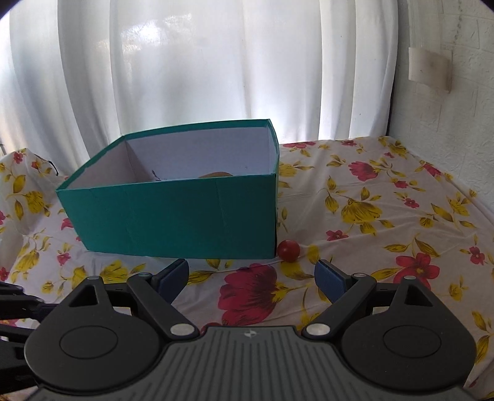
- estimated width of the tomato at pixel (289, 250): 1.0 inches
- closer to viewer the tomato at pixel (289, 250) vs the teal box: the teal box
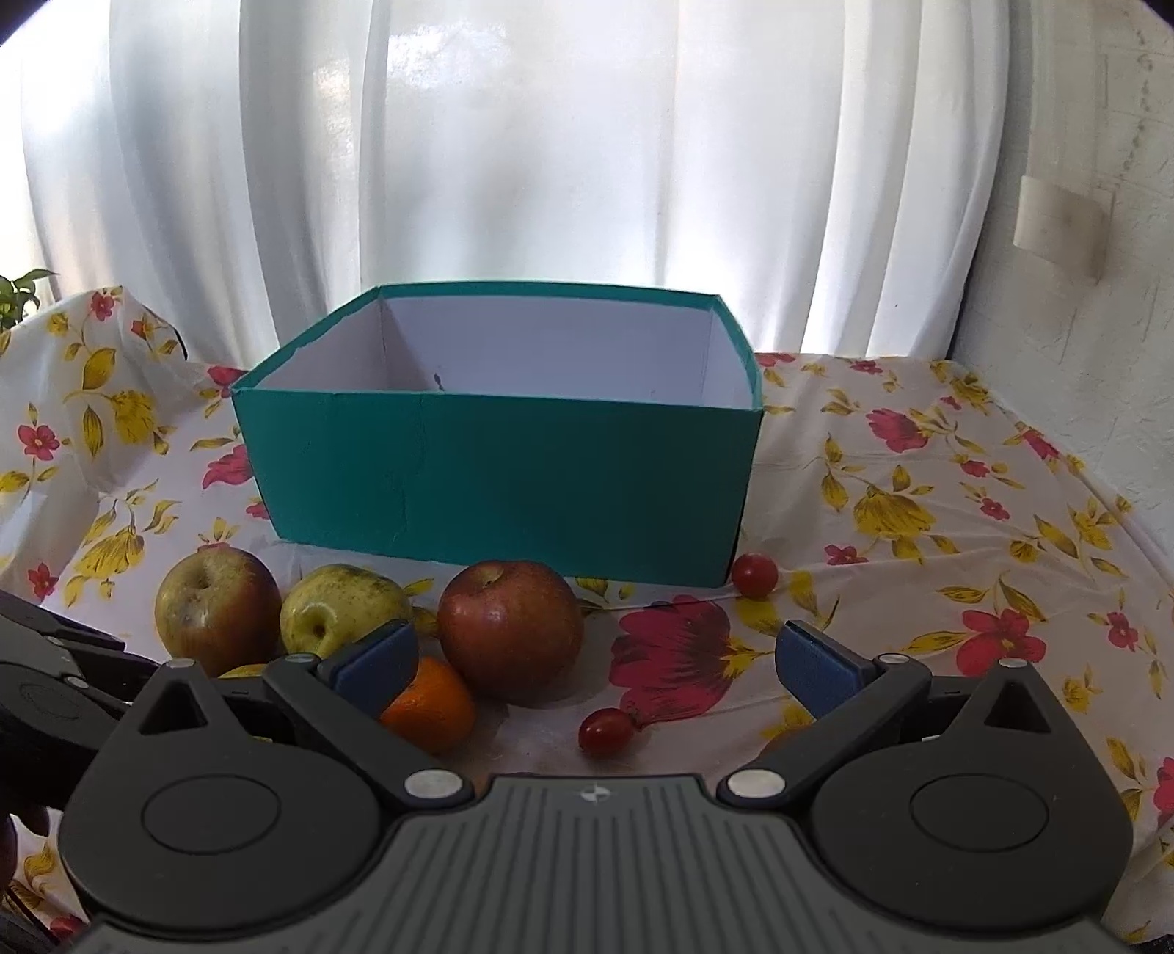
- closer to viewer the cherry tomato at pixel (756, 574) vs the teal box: the teal box
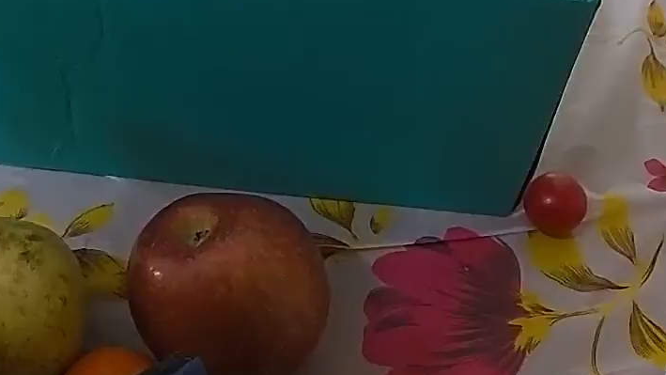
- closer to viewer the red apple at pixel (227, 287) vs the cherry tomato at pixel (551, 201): the red apple
